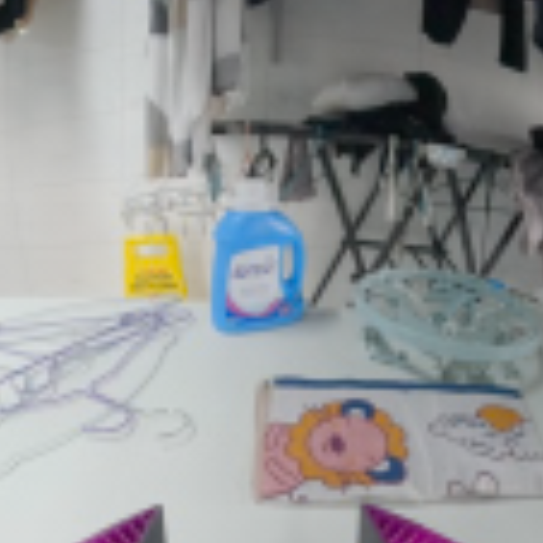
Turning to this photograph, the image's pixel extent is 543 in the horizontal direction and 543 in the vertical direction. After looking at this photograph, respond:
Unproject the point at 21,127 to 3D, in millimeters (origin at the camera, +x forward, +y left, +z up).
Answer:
(1621, 1135, 734)

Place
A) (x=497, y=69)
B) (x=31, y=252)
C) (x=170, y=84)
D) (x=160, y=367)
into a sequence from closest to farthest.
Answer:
1. (x=160, y=367)
2. (x=170, y=84)
3. (x=497, y=69)
4. (x=31, y=252)

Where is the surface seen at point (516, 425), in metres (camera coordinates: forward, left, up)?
(0.427, -0.304, -0.173)

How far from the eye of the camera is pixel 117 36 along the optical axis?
58.41 inches

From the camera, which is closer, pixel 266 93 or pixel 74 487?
pixel 74 487

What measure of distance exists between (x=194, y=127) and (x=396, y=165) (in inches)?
22.38

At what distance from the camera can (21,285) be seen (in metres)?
1.928

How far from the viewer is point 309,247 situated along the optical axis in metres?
1.839

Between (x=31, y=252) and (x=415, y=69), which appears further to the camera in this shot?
(x=31, y=252)

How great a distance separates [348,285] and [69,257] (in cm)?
131.7

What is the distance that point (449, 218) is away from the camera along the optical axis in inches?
66.98

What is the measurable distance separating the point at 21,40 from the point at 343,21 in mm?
1407

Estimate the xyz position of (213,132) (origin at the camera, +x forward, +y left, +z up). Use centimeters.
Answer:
(114.8, 15.9, 40.3)

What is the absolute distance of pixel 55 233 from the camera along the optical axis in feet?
5.979

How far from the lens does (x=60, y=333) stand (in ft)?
2.058

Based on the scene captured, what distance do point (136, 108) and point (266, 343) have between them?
4.589 feet

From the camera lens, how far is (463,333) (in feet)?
1.814

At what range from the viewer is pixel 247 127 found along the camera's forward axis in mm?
1153

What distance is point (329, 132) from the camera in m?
1.157

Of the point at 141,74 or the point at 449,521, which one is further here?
the point at 141,74

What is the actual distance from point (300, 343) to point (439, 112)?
1062 millimetres

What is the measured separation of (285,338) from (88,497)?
0.383 meters

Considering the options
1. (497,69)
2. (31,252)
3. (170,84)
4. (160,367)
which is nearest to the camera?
(160,367)
